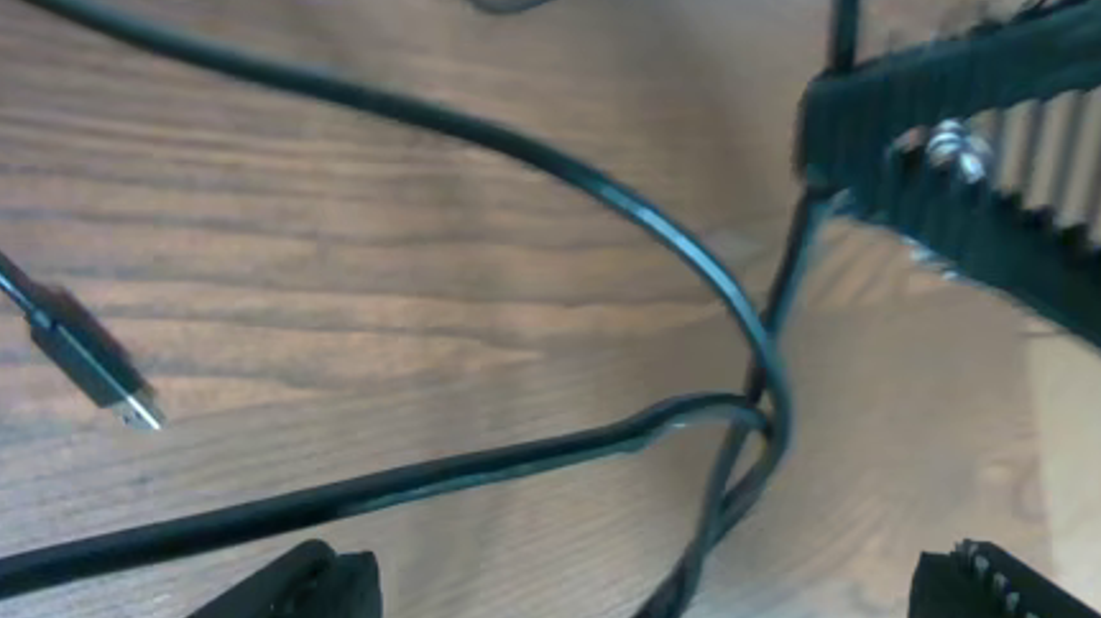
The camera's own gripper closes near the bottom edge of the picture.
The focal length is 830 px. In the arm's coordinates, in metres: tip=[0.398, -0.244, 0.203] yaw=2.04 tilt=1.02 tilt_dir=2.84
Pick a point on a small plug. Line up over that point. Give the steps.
Small plug: pixel (72, 338)
Spot straight below the gripper: (83, 509)
Error right in the picture ≈ -0.010 m
Error up in the picture ≈ 0.047 m
Picture right, in the arm's axes = (cos(yaw), sin(yaw)) = (cos(2.04), sin(2.04)) = (-0.452, 0.892)
Picture up, in the arm's axes = (-sin(yaw), cos(yaw)) = (-0.892, -0.452)
Move = error right × picture right + error up × picture up = -0.010 × (-0.452, 0.892) + 0.047 × (-0.892, -0.452) = (-0.037, -0.030) m
Target = tip + move = (0.398, -0.244) + (-0.037, -0.030) = (0.361, -0.274) m
Distance to move = √((-0.037)² + (-0.030)²) = 0.048 m
Lined up to begin with (within 0.02 m)? 0.048 ≥ 0.02, so no
